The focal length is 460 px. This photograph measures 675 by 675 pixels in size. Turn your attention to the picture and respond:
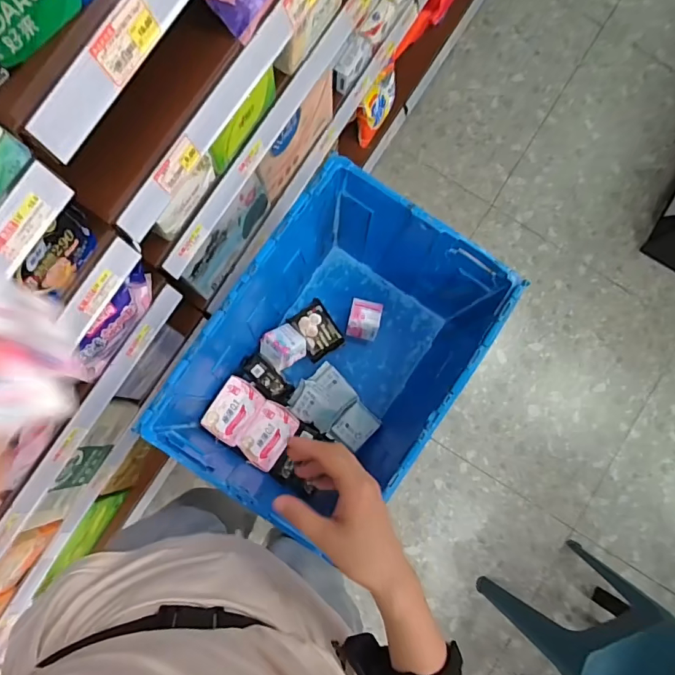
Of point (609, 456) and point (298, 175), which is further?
point (609, 456)

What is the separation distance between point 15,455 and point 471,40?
6.355ft

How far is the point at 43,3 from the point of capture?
408mm

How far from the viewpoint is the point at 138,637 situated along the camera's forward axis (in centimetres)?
34.1

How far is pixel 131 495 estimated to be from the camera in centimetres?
126.0

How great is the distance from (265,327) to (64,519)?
1.983 feet

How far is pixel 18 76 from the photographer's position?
41.8 centimetres

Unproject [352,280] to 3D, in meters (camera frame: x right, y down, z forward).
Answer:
(0.036, -0.129, 1.117)

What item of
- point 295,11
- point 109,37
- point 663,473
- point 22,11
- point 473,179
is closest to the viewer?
point 22,11

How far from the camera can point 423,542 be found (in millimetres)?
1456

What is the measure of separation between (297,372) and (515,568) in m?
1.019

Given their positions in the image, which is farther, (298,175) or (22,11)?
(298,175)

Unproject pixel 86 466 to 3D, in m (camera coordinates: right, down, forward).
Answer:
(-0.519, 0.270, 0.919)

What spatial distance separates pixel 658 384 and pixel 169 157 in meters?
1.631

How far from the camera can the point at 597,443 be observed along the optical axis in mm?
1498

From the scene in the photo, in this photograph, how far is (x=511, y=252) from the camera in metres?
1.645

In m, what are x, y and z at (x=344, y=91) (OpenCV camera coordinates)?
(0.016, -0.557, 1.130)

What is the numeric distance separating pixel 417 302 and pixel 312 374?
0.305 m

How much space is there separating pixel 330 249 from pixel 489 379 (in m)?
0.801

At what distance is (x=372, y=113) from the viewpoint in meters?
1.421

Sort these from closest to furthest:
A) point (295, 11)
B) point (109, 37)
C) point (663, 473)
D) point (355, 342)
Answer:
point (109, 37) < point (295, 11) < point (355, 342) < point (663, 473)

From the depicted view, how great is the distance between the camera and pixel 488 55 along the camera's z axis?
1789 mm

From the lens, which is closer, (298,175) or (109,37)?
(109,37)
